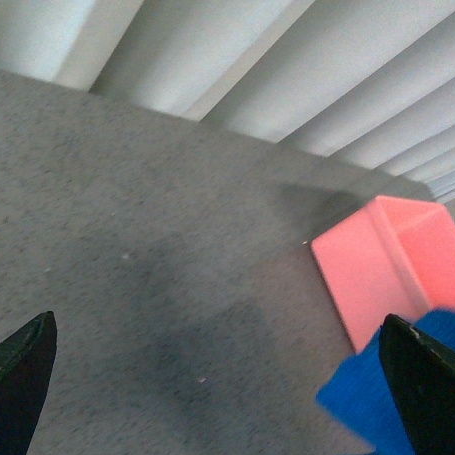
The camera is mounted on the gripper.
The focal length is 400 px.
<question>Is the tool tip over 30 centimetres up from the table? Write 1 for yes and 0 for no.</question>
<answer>0.</answer>
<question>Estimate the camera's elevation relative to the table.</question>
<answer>Around 26.0 centimetres.</answer>
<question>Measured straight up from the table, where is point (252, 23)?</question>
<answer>Around 14.3 centimetres.</answer>
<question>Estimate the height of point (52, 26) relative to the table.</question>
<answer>Around 5.9 centimetres.</answer>
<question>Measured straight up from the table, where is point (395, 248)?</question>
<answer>Around 9.7 centimetres.</answer>
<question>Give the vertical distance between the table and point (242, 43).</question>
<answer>Around 12.4 centimetres.</answer>
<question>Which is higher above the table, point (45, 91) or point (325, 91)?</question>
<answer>Point (325, 91).</answer>
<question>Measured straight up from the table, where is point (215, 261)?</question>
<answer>Around 0.0 centimetres.</answer>
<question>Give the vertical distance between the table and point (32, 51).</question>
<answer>Around 2.6 centimetres.</answer>
